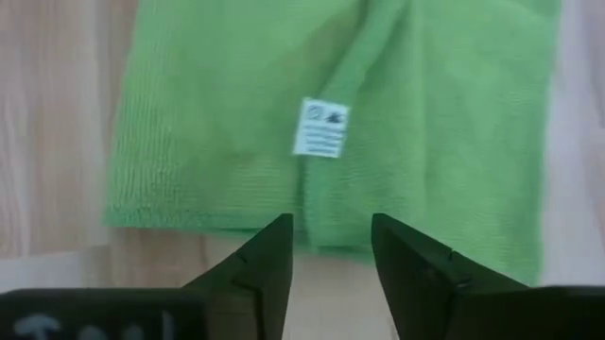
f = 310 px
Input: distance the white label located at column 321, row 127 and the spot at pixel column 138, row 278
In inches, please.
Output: My estimate is 3.8 inches.
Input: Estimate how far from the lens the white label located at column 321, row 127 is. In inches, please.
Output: Its depth is about 5.1 inches.
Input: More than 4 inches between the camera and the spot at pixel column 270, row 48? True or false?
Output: true
